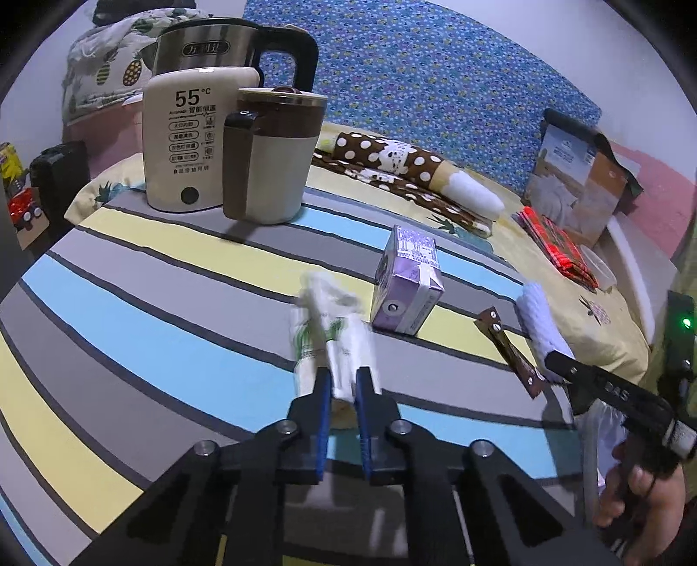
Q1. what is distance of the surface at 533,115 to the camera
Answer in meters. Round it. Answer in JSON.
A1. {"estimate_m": 0.83}

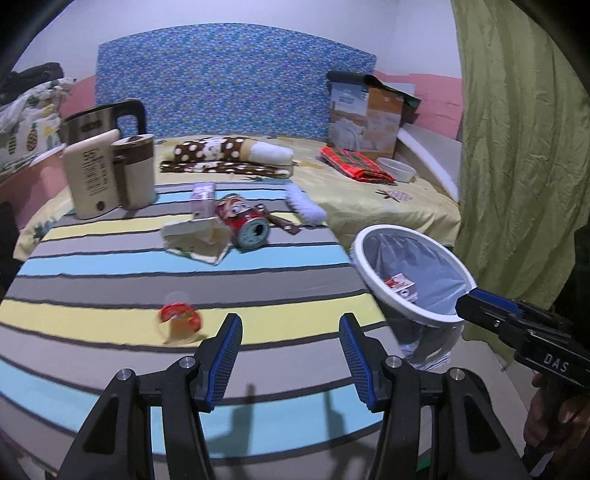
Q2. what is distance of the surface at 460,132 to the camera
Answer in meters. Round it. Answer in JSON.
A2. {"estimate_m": 0.84}

